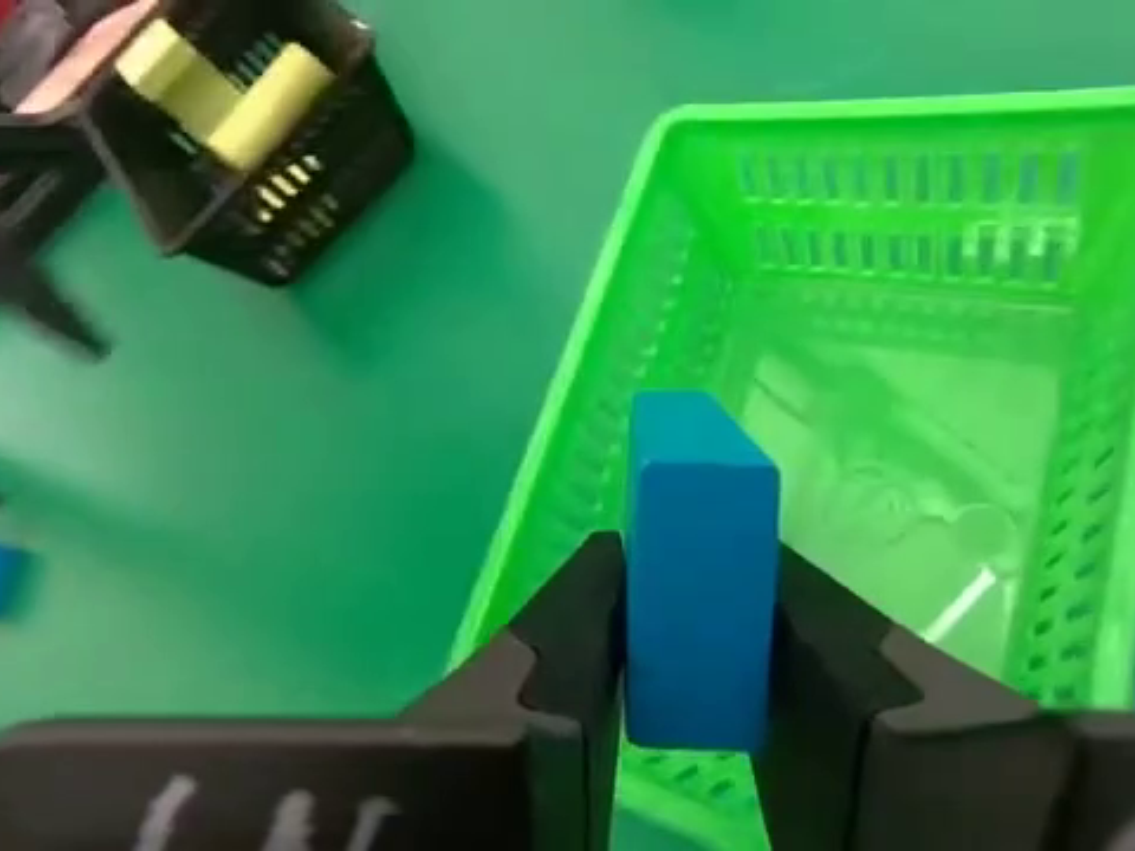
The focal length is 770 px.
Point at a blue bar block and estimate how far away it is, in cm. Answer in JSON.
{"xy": [703, 511], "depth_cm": 7.6}
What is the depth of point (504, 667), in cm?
6.6
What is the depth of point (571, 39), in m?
0.302
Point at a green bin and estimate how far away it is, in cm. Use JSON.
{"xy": [939, 355], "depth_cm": 19.3}
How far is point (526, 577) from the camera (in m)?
0.163
